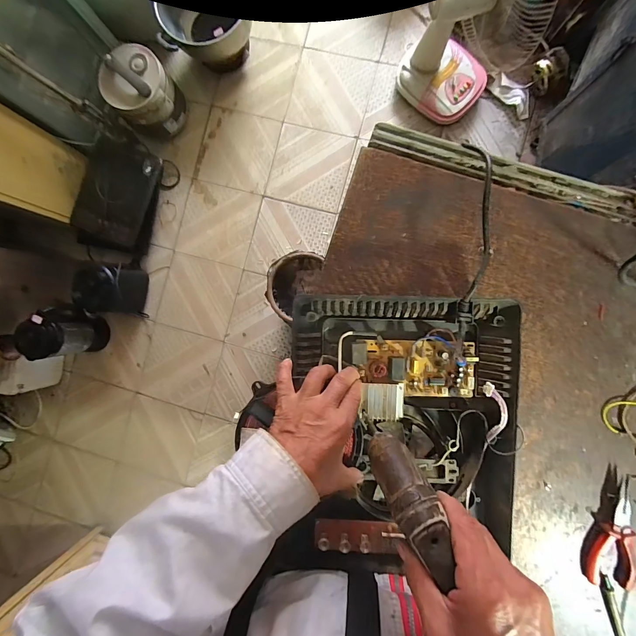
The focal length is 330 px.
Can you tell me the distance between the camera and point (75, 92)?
3.710 ft

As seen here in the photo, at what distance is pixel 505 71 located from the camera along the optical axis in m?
1.16

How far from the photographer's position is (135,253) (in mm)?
1154

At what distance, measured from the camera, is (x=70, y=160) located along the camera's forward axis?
110.5cm

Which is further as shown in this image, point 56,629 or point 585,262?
point 585,262

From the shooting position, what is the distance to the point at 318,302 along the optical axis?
15.91 inches

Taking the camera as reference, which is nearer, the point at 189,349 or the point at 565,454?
the point at 565,454

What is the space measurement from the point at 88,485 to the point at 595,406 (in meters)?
1.52

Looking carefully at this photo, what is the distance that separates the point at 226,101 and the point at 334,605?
1.48m

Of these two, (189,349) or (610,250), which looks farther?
(189,349)

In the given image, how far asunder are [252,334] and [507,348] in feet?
3.11

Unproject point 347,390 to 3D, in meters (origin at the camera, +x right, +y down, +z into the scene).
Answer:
(0.034, 0.083, 0.371)

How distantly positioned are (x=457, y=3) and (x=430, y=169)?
0.75 meters

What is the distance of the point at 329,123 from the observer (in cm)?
122.3

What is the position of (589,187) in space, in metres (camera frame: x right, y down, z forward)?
(0.367, -0.176, 0.440)

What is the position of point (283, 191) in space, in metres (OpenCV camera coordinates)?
(-0.131, -0.476, 1.227)

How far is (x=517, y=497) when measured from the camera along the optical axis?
439 millimetres

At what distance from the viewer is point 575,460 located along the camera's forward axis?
1.421ft

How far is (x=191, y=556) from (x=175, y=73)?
1.50 meters

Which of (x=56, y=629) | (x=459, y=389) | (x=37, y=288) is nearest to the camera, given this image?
(x=56, y=629)

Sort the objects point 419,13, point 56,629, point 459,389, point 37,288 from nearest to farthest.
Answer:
1. point 56,629
2. point 459,389
3. point 37,288
4. point 419,13

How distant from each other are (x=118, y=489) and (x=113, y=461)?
0.11m

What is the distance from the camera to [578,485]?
43.4 cm
